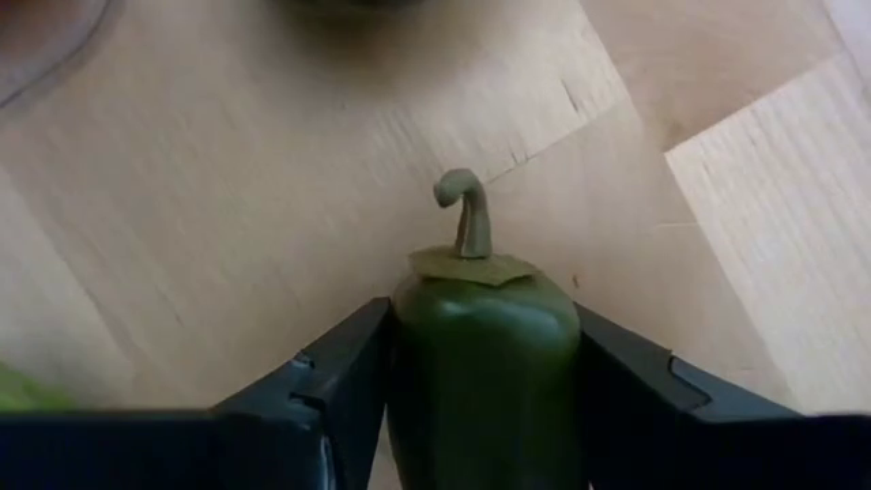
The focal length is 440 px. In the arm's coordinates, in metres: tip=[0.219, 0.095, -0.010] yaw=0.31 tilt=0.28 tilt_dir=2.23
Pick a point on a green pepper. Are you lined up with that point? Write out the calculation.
Green pepper: pixel (485, 368)
Spot straight below the gripper: (476, 322)
Offset right in the picture: about 0.002 m
Offset up in the picture: about -0.002 m
Picture right, in the arm's axes = (cos(yaw), sin(yaw)) = (cos(0.31), sin(0.31)) = (0.952, 0.305)
Picture up, in the arm's axes = (-sin(yaw), cos(yaw)) = (-0.305, 0.952)
Move = offset right * picture right + offset up * picture up = 0.002 * (0.952, 0.305) + (-0.002) * (-0.305, 0.952) = (0.003, -0.001) m
New position = tip + move = (0.219, 0.095) + (0.003, -0.001) = (0.222, 0.094) m
Distance to move = sqrt(0.003^2 + (-0.001)^2) = 0.003 m
Lined up (within 0.02 m)? 0.003 < 0.02, so yes
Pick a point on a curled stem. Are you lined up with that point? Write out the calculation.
Curled stem: pixel (468, 211)
Spot straight below the gripper: (476, 322)
Offset right in the picture: about -0.002 m
Offset up in the picture: about 0.027 m
Picture right, in the arm's axes = (cos(yaw), sin(yaw)) = (cos(0.31), sin(0.31)) = (0.952, 0.305)
Picture up, in the arm's axes = (-sin(yaw), cos(yaw)) = (-0.305, 0.952)
Move = offset right * picture right + offset up * picture up = -0.002 * (0.952, 0.305) + 0.027 * (-0.305, 0.952) = (-0.010, 0.025) m
New position = tip + move = (0.219, 0.095) + (-0.010, 0.025) = (0.209, 0.120) m
Distance to move = sqrt((-0.010)^2 + 0.025^2) = 0.027 m
Lined up (within 0.02 m)? 0.027 >= 0.02, so no
